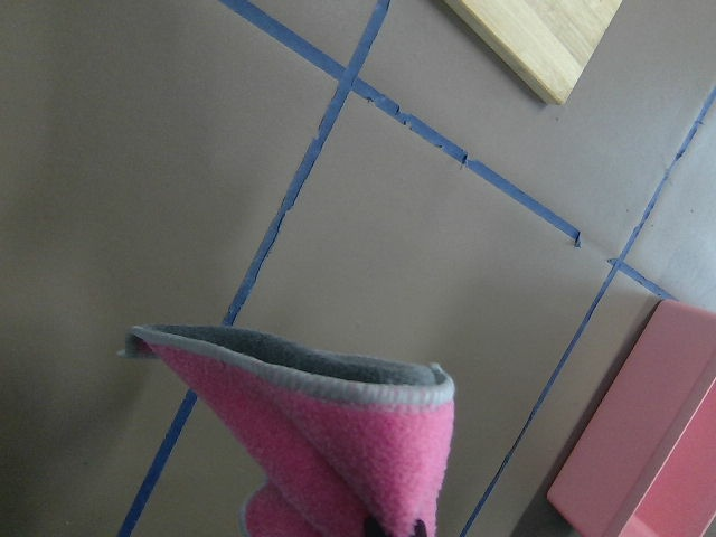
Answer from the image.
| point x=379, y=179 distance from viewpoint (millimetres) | 402 |
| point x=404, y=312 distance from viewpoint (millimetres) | 460 |
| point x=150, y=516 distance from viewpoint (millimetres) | 406 |
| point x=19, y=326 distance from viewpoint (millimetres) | 317 |
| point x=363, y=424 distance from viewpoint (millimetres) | 143 |
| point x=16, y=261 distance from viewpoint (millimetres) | 305 |
